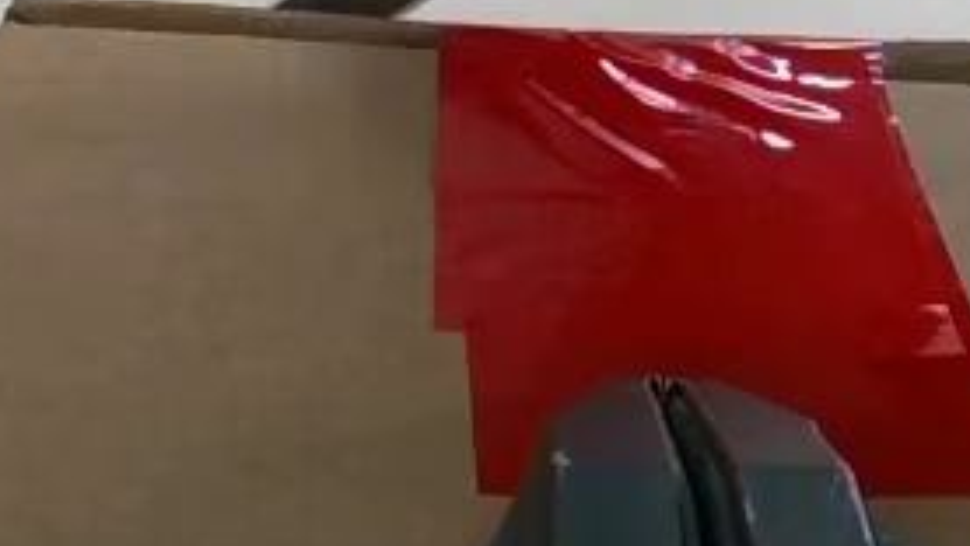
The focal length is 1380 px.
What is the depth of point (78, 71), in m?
0.132
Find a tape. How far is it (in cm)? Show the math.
Location: (698, 246)
Edge pixels: (436, 262), (954, 265)
Size in pixels = √((954 − 436)² + (265 − 262)²) = 518 px
Real size ≈ 4.5 cm
Depth = focal length × real size ÷ size in pixels = 1380 × 4.5 ÷ 518 = 12.0 cm
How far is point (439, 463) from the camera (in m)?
0.103
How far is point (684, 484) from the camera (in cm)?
7.9
